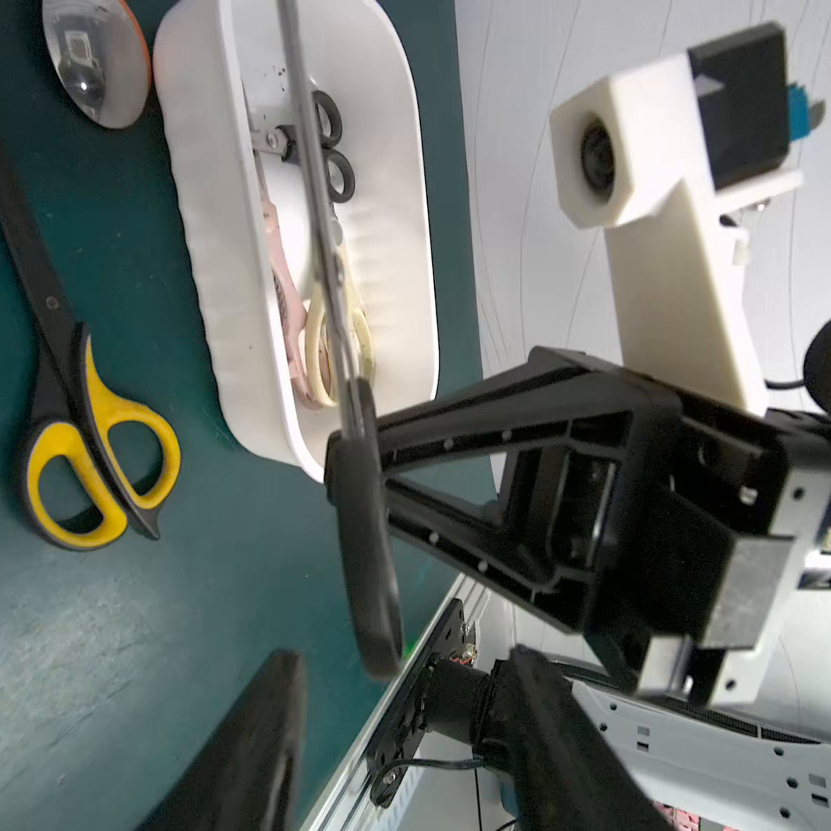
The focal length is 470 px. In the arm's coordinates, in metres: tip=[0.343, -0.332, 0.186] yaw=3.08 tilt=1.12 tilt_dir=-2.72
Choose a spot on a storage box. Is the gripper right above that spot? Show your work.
Storage box: pixel (206, 241)
Going straight down, the gripper lands at: (5, 546)
Offset right in the picture ≈ 0.070 m
Offset up in the picture ≈ 0.121 m
Picture right, in the arm's axes = (cos(yaw), sin(yaw)) = (cos(3.08), sin(3.08)) = (-0.998, 0.062)
Picture up, in the arm's axes = (-sin(yaw), cos(yaw)) = (-0.062, -0.998)
Move = offset right × picture right + offset up × picture up = 0.070 × (-0.998, 0.062) + 0.121 × (-0.062, -0.998) = (-0.077, -0.116) m
Target = tip + move = (0.343, -0.332) + (-0.077, -0.116) = (0.266, -0.448) m
Distance to move = √((-0.077)² + (-0.116)²) = 0.139 m
Lined up (within 0.02 m)? 0.139 ≥ 0.02, so no
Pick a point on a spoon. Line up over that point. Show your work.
Spoon: pixel (98, 74)
Going straight down, the gripper lands at: (5, 546)
Offset right in the picture ≈ 0.031 m
Offset up in the picture ≈ 0.176 m
Picture right, in the arm's axes = (cos(yaw), sin(yaw)) = (cos(3.08), sin(3.08)) = (-0.998, 0.062)
Picture up, in the arm's axes = (-sin(yaw), cos(yaw)) = (-0.062, -0.998)
Move = offset right × picture right + offset up × picture up = 0.031 × (-0.998, 0.062) + 0.176 × (-0.062, -0.998) = (-0.042, -0.174) m
Target = tip + move = (0.343, -0.332) + (-0.042, -0.174) = (0.301, -0.506) m
Distance to move = √((-0.042)² + (-0.174)²) = 0.179 m
Lined up before moving (within 0.02 m)? 0.179 ≥ 0.02, so no
